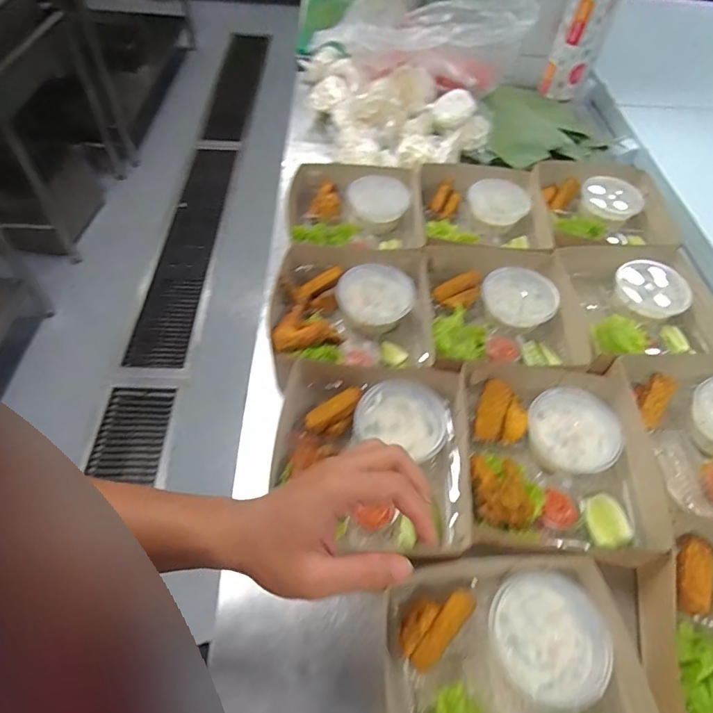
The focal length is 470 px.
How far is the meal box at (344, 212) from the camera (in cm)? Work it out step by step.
Opposite edges: (287, 201), (420, 211)
True size ~ 21.9 cm
Size in the image = sqrt((420 - 287)**2 + (211 - 201)**2) = 133 px
Depth = focal length * true size / size in the image = 470 * 21.9 / 133 = 77.4 cm
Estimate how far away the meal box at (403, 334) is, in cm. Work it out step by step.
Opposite edges: (269, 318), (430, 318)
True size ~ 22.7 cm
Size in the image = 430 - 269 = 161 px
Depth = focal length * true size / size in the image = 470 * 22.7 / 161 = 66.3 cm
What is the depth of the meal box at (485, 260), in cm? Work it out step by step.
Opposite edges: (425, 249), (588, 335)
True size ~ 26.1 cm
Size in the image = sqrt((588 - 425)**2 + (335 - 249)**2) = 184 px
Depth = focal length * true size / size in the image = 470 * 26.1 / 184 = 66.7 cm
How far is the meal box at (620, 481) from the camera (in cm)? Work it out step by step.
Opposite edges: (473, 526), (672, 526)
True size ~ 22.9 cm
Size in the image = 672 - 473 = 199 px
Depth = focal length * true size / size in the image = 470 * 22.9 / 199 = 54.1 cm
